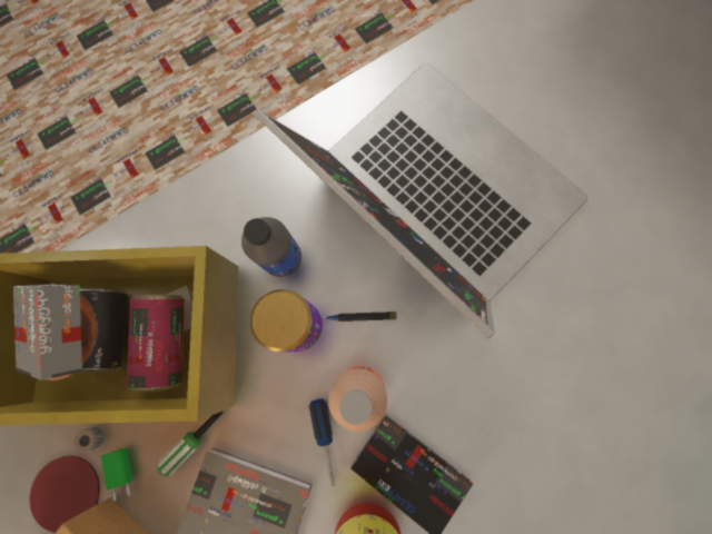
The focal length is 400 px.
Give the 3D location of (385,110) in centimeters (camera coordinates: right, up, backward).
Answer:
(4.6, 24.6, -63.2)

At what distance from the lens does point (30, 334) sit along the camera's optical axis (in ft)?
1.441

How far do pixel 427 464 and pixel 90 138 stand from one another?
1.582 metres

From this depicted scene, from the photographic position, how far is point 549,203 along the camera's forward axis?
0.590 meters

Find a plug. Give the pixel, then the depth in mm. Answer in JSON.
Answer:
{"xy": [117, 471], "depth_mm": 530}

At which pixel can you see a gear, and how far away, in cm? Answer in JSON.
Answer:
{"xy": [83, 441], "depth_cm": 55.1}

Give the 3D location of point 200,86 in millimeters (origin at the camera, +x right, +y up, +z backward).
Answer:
(-571, 666, -1480)

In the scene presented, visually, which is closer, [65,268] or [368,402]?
[368,402]

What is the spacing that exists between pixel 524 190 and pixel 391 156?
205mm

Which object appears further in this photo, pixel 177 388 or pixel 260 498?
pixel 177 388

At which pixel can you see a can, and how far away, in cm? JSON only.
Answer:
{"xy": [285, 322], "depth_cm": 47.2}

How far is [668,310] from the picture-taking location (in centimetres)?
56.3

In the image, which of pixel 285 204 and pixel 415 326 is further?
pixel 285 204

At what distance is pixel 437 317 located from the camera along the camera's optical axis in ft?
1.884

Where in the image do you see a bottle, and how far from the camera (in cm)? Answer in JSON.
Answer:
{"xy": [270, 246], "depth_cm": 49.0}

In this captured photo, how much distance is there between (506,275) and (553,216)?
0.114 meters

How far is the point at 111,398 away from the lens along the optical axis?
56.7 cm

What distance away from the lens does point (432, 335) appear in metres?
0.569

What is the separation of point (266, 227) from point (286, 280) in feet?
0.459

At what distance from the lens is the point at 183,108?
1.464 m

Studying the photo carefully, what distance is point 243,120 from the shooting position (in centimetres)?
144.4
